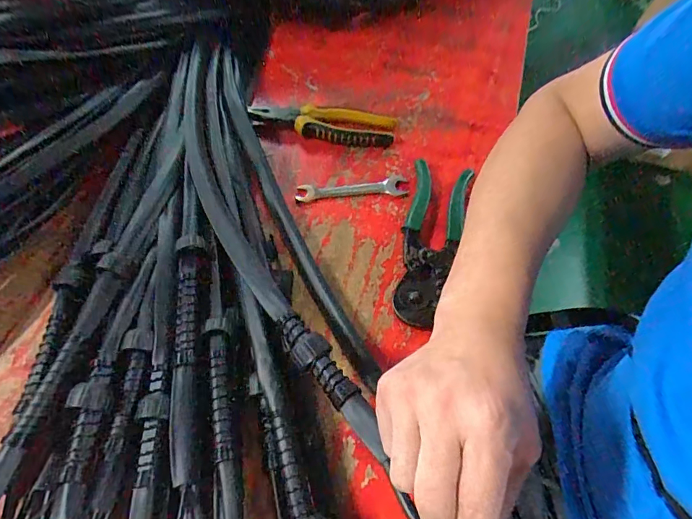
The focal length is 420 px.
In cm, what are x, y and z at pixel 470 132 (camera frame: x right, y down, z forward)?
(16.8, -17.1, 57.1)

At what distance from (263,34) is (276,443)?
479 millimetres

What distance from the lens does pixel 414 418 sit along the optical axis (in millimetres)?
239

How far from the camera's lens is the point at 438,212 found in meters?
0.494

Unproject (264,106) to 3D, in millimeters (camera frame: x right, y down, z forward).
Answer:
(-112, -208, 576)

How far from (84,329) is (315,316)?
0.201 m

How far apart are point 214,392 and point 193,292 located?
93 millimetres

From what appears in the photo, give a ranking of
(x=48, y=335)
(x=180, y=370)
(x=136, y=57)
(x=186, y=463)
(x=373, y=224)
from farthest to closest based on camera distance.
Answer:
(x=136, y=57) → (x=373, y=224) → (x=48, y=335) → (x=180, y=370) → (x=186, y=463)

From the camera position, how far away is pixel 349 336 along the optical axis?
1.348 feet

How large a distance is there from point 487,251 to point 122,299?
31.6cm

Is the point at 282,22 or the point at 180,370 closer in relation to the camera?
the point at 180,370

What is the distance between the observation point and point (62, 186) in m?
0.472

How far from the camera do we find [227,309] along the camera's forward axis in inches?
14.80

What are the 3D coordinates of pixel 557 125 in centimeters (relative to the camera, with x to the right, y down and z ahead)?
(17.4, -11.1, 34.9)

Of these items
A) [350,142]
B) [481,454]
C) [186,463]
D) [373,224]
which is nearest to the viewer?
[481,454]

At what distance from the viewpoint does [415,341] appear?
41.0 cm

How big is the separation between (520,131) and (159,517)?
420 mm

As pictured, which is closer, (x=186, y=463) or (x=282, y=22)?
(x=186, y=463)

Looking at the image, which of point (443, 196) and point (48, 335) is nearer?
point (48, 335)

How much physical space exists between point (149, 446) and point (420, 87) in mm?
581

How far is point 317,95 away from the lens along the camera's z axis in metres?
0.644

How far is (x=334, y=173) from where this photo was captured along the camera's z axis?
1.755ft

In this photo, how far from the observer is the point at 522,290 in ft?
0.982
